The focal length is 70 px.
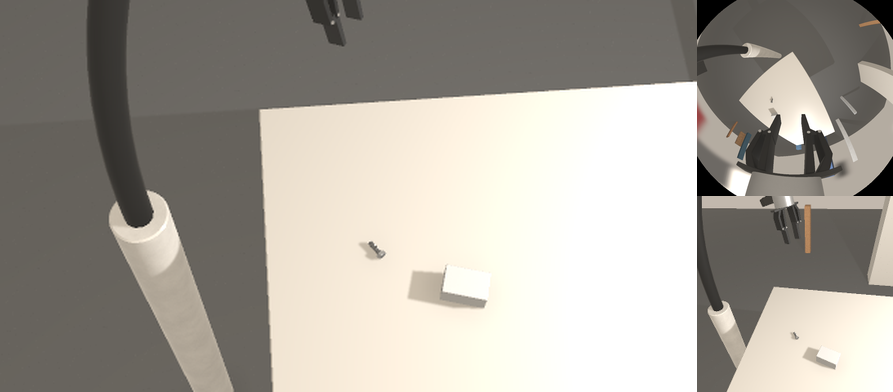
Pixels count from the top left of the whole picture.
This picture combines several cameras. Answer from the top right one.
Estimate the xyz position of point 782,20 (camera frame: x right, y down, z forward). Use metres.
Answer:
(-0.225, -1.412, 0.705)

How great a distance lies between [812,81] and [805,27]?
3.551 feet

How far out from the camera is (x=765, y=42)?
36.86 inches

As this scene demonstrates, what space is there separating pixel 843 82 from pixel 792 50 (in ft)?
4.186

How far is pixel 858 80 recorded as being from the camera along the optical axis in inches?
50.52

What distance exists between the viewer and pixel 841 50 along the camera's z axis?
97.9 centimetres

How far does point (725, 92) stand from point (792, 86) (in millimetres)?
2368

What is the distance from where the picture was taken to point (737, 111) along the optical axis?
5.843 ft

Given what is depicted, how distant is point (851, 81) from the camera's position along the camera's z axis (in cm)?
130.3

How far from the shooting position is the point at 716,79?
118.4cm

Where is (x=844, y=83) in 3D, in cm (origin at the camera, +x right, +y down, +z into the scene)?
(116.0, -33.8, 134.1)

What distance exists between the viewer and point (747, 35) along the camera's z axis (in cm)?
79.0

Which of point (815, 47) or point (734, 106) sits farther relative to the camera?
point (734, 106)

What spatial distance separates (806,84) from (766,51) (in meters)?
0.440

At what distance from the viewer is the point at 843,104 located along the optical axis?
1645mm

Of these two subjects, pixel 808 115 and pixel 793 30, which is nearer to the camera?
pixel 808 115

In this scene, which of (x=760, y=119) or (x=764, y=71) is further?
(x=764, y=71)

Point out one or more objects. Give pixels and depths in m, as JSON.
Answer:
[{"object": "box", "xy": [774, 115], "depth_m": 0.480}]
